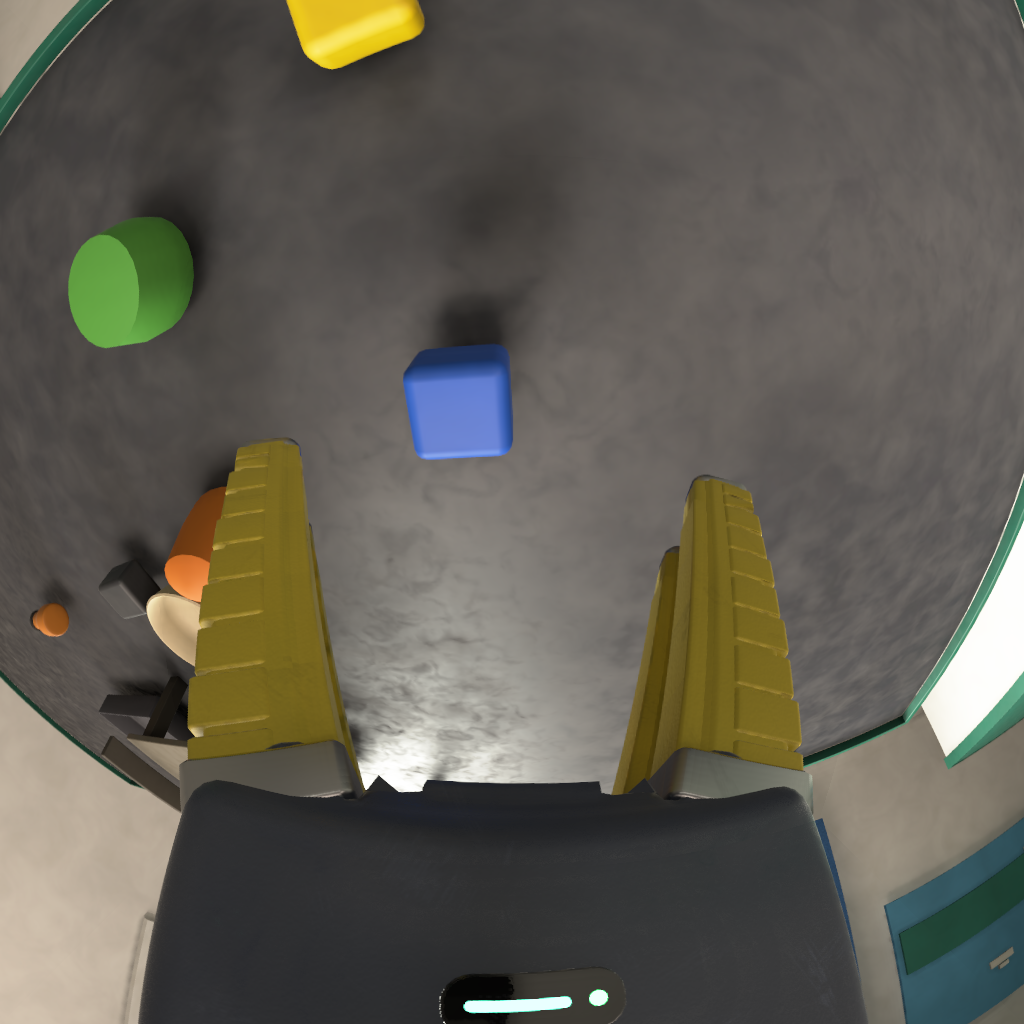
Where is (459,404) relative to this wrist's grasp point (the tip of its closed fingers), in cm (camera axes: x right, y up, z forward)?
(-2.1, 5.4, 7.8)

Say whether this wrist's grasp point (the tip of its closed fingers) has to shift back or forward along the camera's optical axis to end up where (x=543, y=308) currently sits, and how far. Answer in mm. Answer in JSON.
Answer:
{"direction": "forward", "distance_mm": 108}

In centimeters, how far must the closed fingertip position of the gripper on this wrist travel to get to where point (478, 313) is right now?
16.3

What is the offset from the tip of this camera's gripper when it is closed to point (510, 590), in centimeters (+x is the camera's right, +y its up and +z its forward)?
(0.4, -6.9, 24.5)

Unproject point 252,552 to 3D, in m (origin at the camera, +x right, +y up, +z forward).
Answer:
(-0.053, -0.008, 0.082)

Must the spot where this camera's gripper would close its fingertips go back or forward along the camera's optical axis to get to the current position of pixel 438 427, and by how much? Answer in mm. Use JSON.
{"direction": "forward", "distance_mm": 85}

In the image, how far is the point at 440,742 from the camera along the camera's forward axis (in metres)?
0.573

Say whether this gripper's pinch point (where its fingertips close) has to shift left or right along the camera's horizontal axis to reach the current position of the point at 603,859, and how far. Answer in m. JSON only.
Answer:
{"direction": "right", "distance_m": 0.016}

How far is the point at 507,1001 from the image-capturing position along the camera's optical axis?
0.026 m

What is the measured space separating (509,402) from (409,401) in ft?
0.169

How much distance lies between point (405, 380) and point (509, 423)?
58mm

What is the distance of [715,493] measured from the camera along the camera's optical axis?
0.128m

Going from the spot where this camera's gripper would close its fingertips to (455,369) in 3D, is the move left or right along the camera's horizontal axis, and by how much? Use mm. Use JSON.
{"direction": "left", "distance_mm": 22}

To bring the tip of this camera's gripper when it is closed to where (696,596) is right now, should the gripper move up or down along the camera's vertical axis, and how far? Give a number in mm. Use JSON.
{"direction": "down", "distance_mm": 19}

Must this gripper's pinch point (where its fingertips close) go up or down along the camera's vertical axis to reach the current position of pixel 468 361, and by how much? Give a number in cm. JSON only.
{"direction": "up", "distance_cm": 7.4}

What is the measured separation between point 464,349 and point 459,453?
5.7 centimetres

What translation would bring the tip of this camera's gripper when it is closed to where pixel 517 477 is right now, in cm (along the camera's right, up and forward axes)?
(0.9, 2.4, 17.8)

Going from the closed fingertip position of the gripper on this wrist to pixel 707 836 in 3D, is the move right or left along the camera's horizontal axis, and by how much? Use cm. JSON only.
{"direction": "right", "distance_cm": 3.0}

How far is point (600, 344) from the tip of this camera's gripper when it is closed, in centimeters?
17.1

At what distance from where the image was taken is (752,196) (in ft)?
0.669
